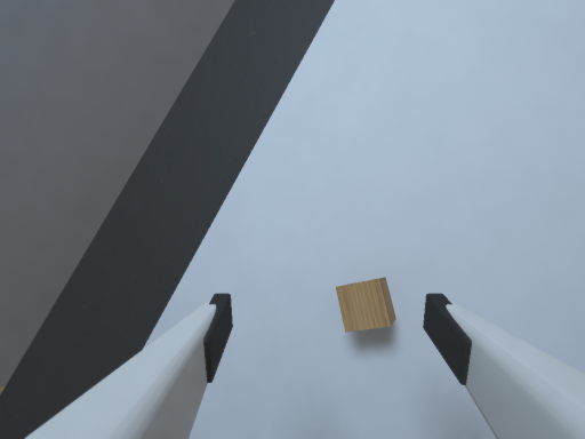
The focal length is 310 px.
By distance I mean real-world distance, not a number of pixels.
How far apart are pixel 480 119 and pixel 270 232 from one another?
0.561 feet

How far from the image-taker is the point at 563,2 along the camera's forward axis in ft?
0.638

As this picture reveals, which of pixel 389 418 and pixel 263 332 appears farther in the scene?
pixel 263 332

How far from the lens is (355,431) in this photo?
8.33 inches

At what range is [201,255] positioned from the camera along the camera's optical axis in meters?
0.286

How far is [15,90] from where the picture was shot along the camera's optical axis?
412 mm

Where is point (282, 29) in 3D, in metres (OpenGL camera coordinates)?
(-0.009, 0.174, -0.284)

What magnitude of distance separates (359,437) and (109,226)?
317mm

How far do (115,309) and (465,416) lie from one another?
12.66 inches

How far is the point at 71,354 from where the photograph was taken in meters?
0.345

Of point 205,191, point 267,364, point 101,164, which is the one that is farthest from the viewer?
point 101,164

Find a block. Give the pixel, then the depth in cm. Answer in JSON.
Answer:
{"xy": [366, 305], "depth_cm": 19.2}

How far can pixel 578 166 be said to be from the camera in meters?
0.181

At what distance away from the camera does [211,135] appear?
30.2 centimetres

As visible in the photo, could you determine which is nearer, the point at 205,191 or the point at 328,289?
the point at 328,289

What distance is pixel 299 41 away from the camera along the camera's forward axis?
274 mm

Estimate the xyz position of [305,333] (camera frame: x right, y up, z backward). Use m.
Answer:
(0.010, -0.086, -0.235)

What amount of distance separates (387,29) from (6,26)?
0.445 meters
